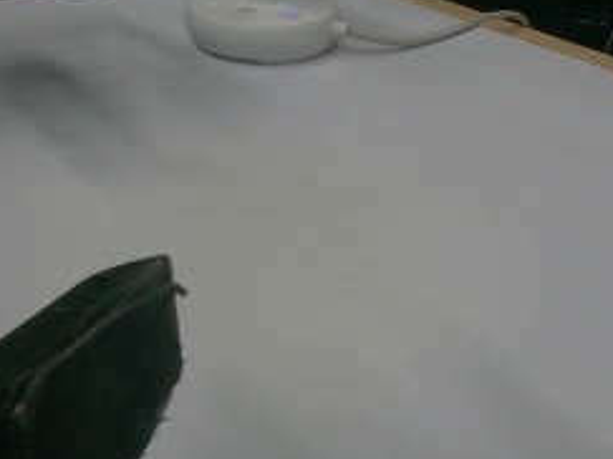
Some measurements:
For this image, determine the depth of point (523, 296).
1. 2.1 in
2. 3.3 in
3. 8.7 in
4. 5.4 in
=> 3.
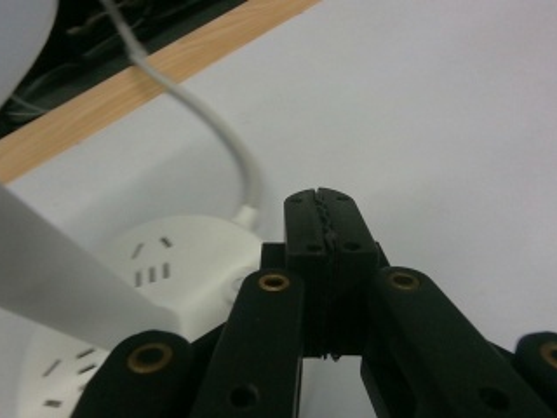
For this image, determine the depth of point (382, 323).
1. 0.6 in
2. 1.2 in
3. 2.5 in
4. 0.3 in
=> 3.
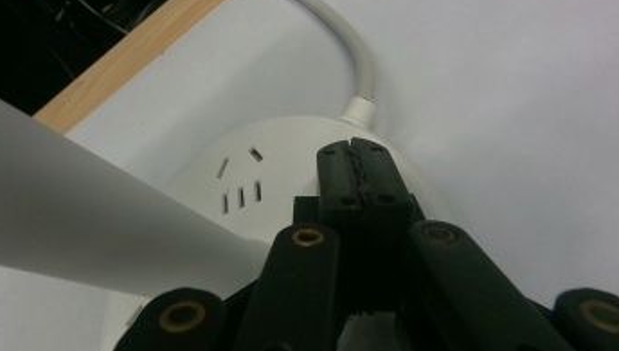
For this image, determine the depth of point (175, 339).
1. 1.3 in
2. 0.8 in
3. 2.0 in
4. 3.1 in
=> 3.
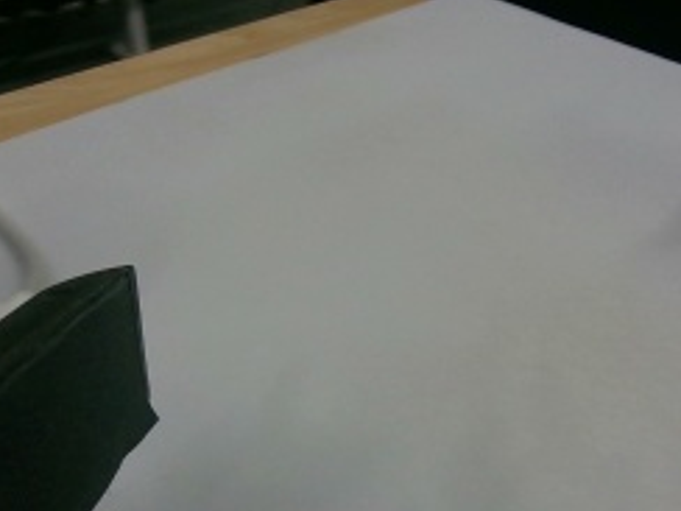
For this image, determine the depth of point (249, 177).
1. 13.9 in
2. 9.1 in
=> 1.
